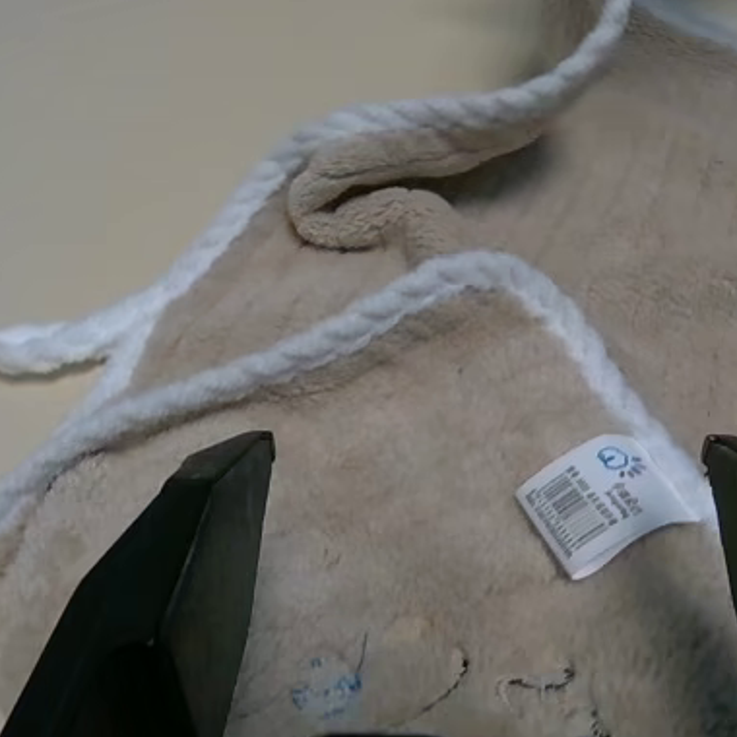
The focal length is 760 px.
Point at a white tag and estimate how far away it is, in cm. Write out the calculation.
Location: (608, 499)
Edges: (547, 542), (658, 468)
Size in pixels = √((658 − 547)² + (542 − 468)²) = 133 px
True size ≈ 2.8 cm
Depth = focal length × true size ÷ size in pixels = 760 × 2.8 ÷ 133 = 16.0 cm
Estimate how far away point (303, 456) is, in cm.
17.5
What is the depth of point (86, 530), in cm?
16.4
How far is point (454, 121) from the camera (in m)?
0.213
